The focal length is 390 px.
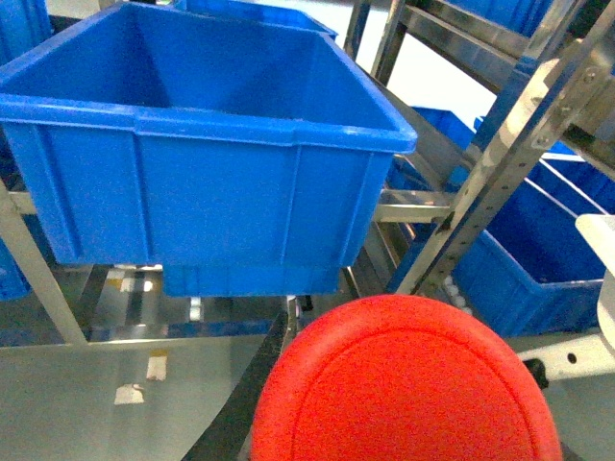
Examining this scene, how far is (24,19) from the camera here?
81.2 cm

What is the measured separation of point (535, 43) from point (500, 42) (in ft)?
1.055

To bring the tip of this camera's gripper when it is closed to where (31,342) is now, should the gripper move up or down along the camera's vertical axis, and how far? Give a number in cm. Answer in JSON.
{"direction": "down", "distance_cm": 17.7}

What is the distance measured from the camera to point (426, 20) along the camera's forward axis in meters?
0.922

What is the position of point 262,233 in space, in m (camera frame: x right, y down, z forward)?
(-0.052, -0.007, 0.390)

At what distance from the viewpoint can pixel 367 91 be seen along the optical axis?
1.453 ft

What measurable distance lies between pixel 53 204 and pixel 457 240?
666mm

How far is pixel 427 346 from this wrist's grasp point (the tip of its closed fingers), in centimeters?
2.8

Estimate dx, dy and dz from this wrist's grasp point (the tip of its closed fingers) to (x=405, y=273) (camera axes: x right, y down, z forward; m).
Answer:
(0.173, 0.043, 0.675)

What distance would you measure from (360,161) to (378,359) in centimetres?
29.4

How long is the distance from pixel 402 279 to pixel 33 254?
62.8cm

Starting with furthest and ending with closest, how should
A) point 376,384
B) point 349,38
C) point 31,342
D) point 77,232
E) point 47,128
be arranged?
point 349,38, point 31,342, point 77,232, point 47,128, point 376,384

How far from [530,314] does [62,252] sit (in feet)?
2.602

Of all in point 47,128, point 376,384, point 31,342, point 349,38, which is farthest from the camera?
point 349,38

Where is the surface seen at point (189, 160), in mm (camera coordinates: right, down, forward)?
(-104, -67, 325)

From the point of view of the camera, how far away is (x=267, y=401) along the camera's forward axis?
2.67 inches

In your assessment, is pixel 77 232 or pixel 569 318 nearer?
pixel 77 232

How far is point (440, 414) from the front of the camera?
0.073m

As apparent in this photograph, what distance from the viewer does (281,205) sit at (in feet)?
1.212

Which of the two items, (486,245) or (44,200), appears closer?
(44,200)

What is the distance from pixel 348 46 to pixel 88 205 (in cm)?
95.2

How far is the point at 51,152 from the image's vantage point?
30.5 centimetres

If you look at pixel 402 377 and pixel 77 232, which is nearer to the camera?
pixel 402 377

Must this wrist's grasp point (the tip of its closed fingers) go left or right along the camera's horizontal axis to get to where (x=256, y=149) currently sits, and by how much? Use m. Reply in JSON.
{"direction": "left", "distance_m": 0.058}

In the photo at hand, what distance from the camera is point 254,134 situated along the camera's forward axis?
1.005 feet

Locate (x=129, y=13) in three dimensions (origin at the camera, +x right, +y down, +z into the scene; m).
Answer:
(-0.297, -0.364, 0.621)

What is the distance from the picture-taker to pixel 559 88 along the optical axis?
0.536m
